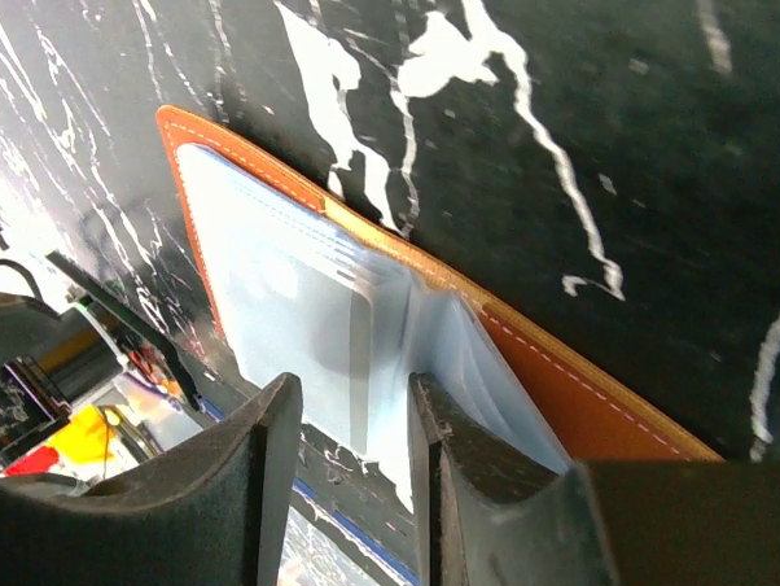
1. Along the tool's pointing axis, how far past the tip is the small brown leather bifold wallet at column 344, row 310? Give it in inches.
0.4 in.
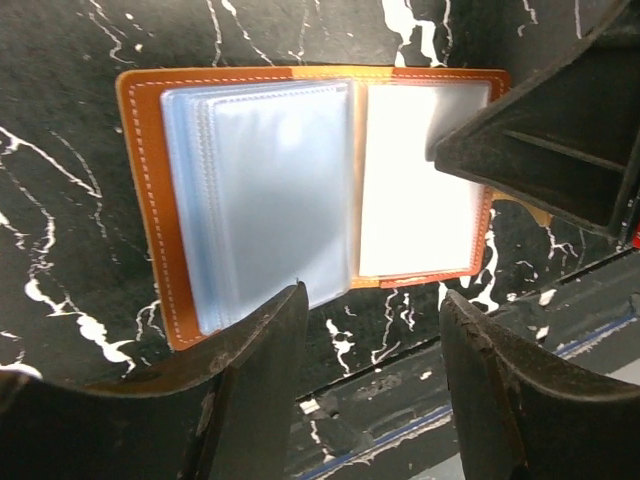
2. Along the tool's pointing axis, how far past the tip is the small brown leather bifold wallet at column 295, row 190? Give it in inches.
1.9 in.
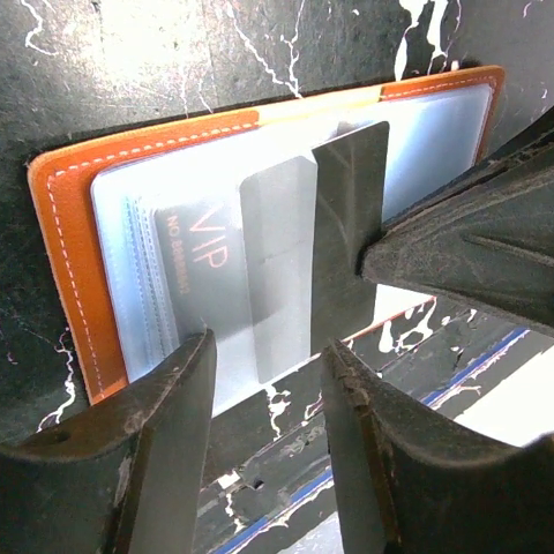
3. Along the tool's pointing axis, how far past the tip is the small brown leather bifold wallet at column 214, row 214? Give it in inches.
0.6 in.
